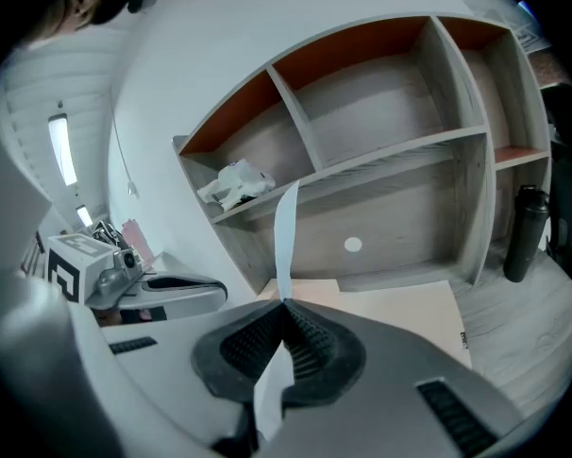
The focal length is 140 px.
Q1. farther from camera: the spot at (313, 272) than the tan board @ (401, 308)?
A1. Yes.

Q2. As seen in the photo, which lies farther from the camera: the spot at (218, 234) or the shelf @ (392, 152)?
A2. the spot at (218, 234)

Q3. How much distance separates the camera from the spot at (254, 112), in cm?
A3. The spot at (254, 112) sits about 29.7 cm away.

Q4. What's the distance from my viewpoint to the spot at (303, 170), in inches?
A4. Approximately 13.7 in.

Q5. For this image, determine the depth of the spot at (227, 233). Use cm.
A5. The camera is 40.8 cm from the spot at (227, 233).

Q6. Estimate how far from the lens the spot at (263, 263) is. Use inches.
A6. I'd estimate 20.0 in.

